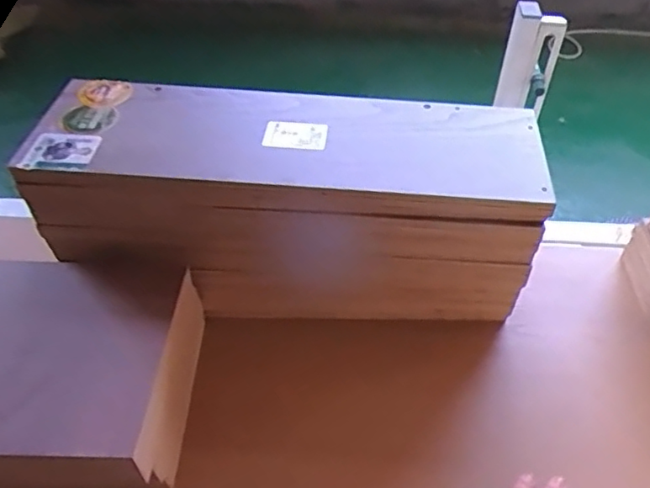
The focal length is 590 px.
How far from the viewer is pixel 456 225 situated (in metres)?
0.556

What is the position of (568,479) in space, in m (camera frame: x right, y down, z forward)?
(0.236, 0.227, 0.553)

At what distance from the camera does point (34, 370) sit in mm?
521

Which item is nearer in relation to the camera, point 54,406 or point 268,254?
point 54,406

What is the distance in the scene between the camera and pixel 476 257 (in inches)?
23.04

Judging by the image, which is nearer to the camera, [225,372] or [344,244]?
[344,244]

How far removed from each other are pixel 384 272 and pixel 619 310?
0.312m

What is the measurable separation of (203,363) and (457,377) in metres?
0.285

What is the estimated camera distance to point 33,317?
551 mm

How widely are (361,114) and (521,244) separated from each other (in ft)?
0.690

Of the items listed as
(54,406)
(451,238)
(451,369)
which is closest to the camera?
(54,406)

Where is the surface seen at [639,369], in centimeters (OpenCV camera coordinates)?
(35.6, 14.2, 64.1)

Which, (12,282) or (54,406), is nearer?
(54,406)

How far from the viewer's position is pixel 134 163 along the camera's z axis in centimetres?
55.8

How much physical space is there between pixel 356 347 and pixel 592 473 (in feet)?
0.894

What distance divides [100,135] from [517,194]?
409 mm

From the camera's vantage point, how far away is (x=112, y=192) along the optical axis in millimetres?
569

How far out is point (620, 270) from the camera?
2.422 ft

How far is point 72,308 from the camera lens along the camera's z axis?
55.4 cm

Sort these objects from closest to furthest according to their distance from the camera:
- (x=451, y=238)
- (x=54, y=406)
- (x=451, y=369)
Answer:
(x=54, y=406) < (x=451, y=238) < (x=451, y=369)

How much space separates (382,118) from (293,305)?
0.768ft

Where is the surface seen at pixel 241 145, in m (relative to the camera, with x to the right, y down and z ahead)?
(-0.079, -0.094, 0.566)

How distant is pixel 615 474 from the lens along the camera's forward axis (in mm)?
558
